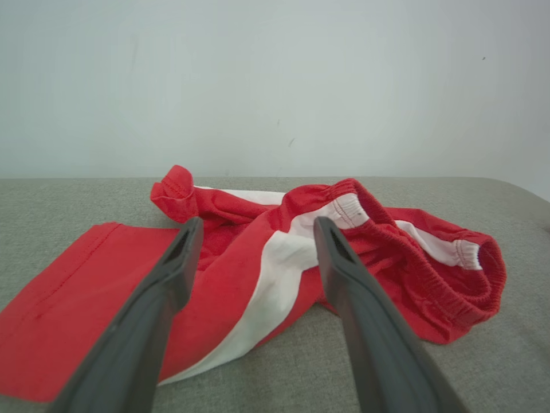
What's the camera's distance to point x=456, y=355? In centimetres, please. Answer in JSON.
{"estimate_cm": 18.1}
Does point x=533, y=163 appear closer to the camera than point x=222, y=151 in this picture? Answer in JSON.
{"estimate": false}
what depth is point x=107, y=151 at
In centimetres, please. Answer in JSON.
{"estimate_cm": 42.1}
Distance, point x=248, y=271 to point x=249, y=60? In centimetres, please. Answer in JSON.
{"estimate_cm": 38.2}
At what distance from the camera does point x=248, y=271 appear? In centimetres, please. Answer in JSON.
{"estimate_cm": 14.7}
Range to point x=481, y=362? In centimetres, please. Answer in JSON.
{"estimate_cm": 18.1}
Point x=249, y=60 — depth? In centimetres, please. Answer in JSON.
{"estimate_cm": 42.7}
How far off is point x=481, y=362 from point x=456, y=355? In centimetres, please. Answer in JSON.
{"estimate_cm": 1.7}
